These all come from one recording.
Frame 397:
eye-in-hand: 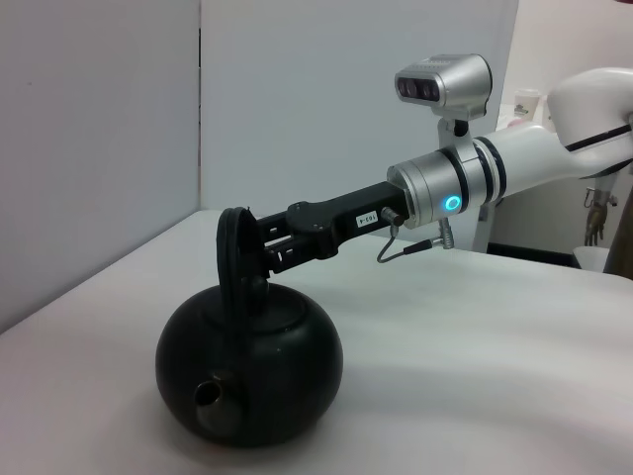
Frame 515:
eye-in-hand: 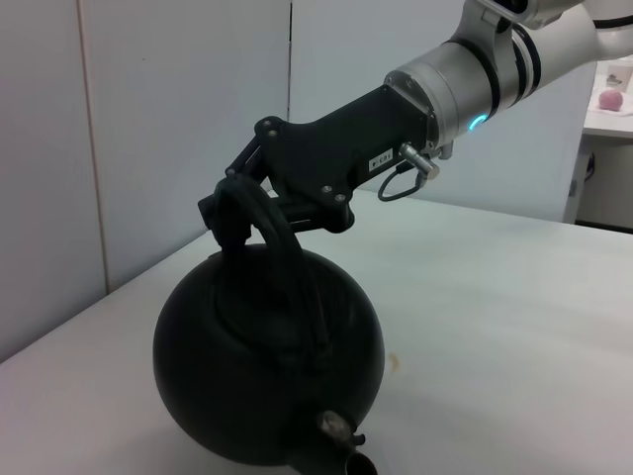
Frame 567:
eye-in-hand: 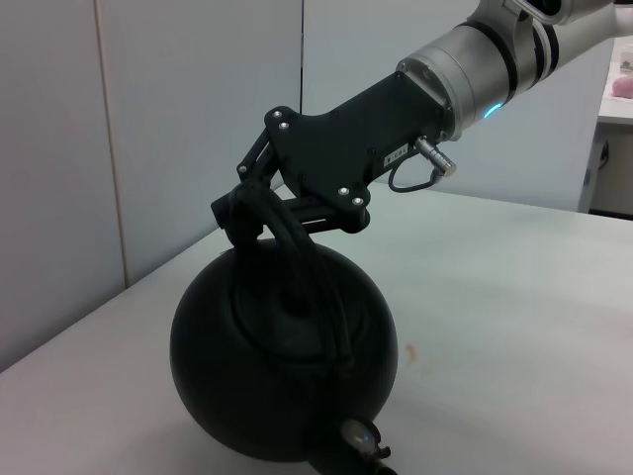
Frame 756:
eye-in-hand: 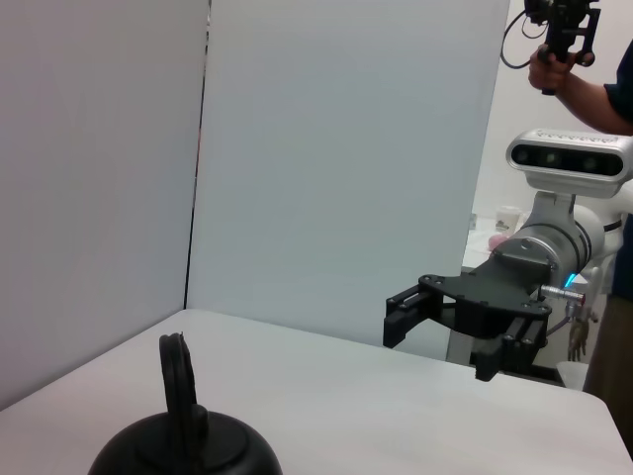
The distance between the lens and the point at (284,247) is 87.6 cm.
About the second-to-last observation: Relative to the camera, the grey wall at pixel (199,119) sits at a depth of 65.0 cm.
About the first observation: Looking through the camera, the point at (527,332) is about 59.9 cm away.
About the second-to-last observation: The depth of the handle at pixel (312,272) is 28.5 cm.
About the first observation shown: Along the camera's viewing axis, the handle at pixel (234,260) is 37.8 cm out.
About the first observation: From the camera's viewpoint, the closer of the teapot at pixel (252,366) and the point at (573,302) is the teapot at pixel (252,366).
